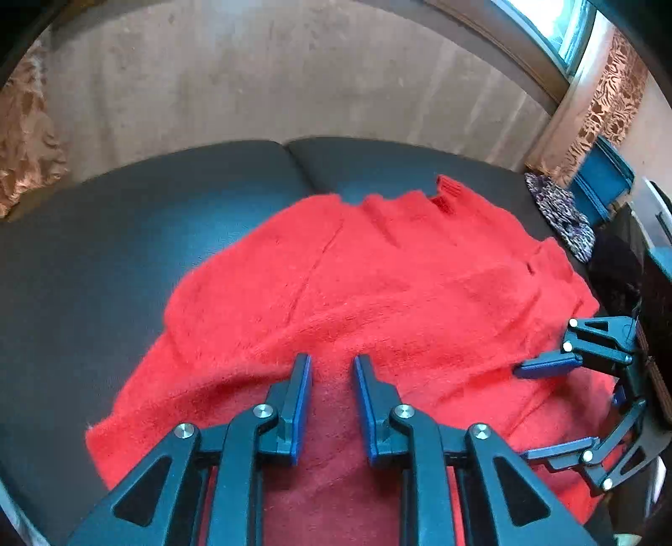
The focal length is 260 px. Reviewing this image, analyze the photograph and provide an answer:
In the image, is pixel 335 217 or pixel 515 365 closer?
pixel 515 365

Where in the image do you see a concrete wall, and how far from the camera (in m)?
(273,84), 0.386 m

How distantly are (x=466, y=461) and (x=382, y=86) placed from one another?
64.0 cm

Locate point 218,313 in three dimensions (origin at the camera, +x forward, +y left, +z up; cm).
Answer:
(14.2, 6.7, -1.4)

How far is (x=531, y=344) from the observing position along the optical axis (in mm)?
160

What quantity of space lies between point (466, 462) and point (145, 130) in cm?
64.2

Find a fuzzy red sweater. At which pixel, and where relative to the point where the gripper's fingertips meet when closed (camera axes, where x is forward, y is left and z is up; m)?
(378, 294), offset (0.035, -0.030, 0.031)

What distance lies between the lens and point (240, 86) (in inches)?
14.47

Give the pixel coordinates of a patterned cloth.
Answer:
[563,219]

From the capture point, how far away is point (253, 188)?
0.232 metres

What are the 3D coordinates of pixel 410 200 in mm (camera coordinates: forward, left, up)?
(232, -75, 85)

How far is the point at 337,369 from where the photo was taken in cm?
13.2

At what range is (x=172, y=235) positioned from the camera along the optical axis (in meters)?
0.180

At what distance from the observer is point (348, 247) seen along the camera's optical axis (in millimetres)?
187

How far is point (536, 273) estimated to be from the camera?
8.60 inches

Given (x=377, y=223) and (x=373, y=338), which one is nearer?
(x=373, y=338)

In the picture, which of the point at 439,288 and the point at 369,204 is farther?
the point at 369,204

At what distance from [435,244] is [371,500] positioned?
0.638 feet

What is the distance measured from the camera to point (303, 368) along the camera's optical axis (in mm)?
112
